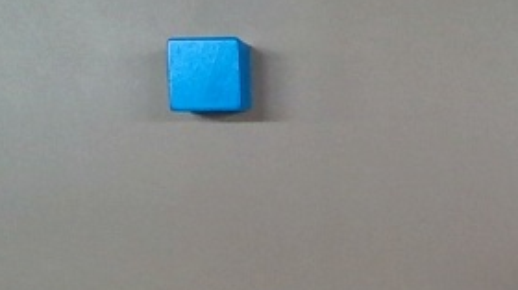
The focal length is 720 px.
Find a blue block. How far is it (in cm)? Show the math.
Pixel: (206, 67)
Edge pixels: (169, 74), (248, 74)
Size in the image = 248 − 169 = 79 px
Physical size ≈ 5.4 cm
Depth = focal length × physical size ÷ size in the image = 720 × 5.4 ÷ 79 = 49.2 cm
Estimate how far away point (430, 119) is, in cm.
53.5
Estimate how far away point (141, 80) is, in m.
0.534
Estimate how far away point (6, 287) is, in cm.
56.3
